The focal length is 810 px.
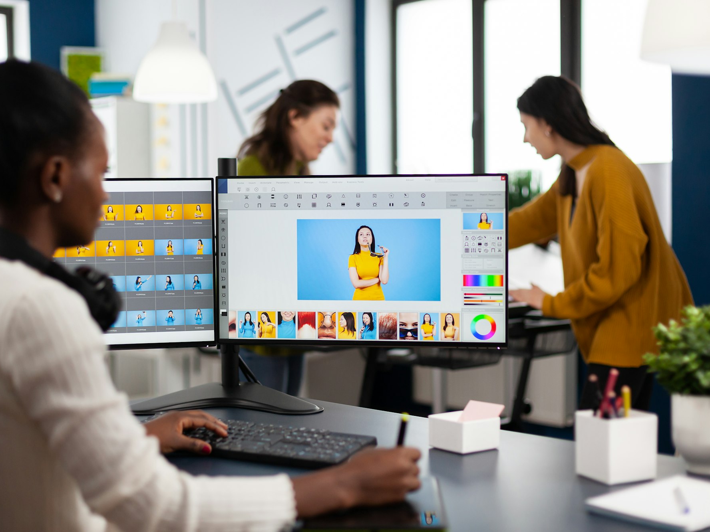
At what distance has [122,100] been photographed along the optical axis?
473cm

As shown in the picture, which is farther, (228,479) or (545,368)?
(545,368)

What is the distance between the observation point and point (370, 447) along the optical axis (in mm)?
1194

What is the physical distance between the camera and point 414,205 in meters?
1.46

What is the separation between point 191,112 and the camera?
14.6 feet

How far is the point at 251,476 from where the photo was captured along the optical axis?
1107 millimetres

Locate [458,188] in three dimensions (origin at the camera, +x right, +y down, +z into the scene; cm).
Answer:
(18, -14, 145)

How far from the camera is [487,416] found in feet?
4.11

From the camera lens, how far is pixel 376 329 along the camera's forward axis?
149 centimetres

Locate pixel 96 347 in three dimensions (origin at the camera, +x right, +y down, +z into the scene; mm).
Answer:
(-236, 74, 740)

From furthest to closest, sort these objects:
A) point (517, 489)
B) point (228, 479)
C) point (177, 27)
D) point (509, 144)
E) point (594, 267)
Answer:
point (509, 144) > point (177, 27) > point (594, 267) > point (517, 489) > point (228, 479)

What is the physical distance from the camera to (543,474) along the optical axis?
1111mm

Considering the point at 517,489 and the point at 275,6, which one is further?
the point at 275,6

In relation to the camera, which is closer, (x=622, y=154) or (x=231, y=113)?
(x=622, y=154)

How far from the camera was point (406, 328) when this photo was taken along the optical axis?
4.84 feet

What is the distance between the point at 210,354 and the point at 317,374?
750mm

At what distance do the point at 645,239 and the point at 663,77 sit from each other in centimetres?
181

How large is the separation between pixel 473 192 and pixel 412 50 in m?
3.55

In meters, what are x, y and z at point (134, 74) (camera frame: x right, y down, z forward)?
(-1.39, -1.21, 5.10)

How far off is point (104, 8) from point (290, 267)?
14.5 feet

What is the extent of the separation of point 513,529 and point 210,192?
0.88 m

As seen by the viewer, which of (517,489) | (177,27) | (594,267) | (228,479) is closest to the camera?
(228,479)

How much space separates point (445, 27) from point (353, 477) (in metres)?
4.11
